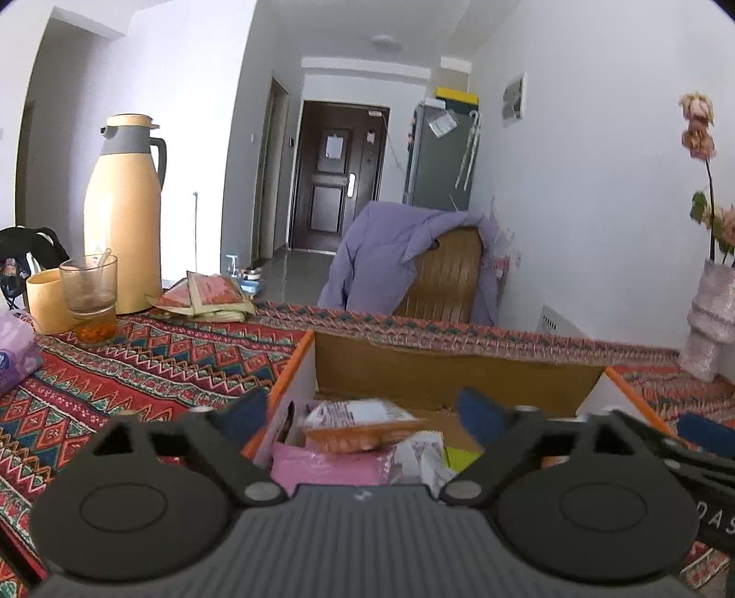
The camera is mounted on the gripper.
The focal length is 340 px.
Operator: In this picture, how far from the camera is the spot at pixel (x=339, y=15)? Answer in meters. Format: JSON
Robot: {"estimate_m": 2.354}
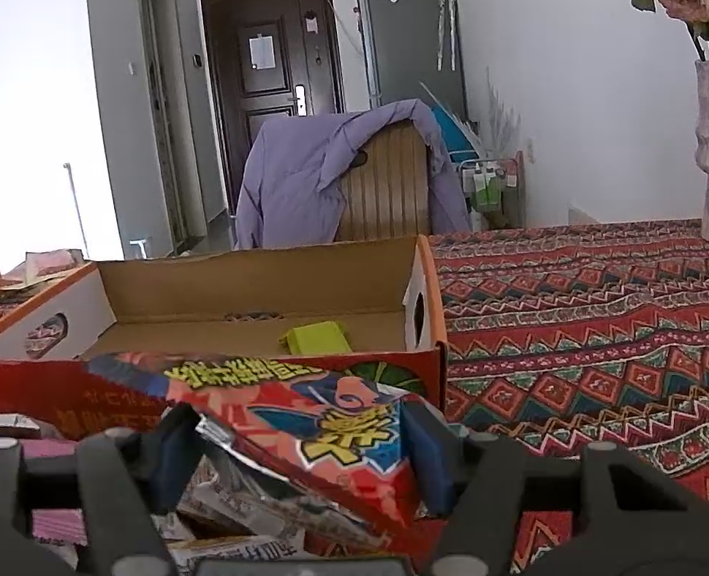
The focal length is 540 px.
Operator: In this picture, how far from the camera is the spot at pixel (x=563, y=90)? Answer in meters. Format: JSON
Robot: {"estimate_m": 1.468}
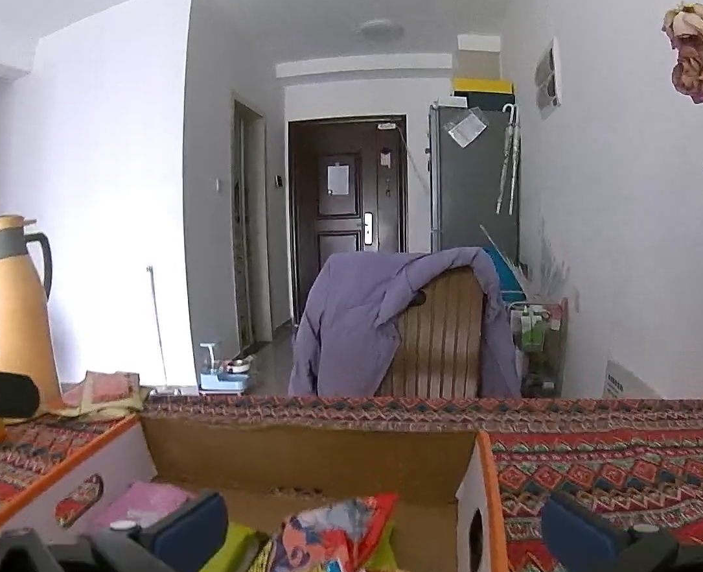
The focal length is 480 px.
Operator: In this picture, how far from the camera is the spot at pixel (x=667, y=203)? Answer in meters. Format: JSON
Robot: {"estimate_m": 1.017}
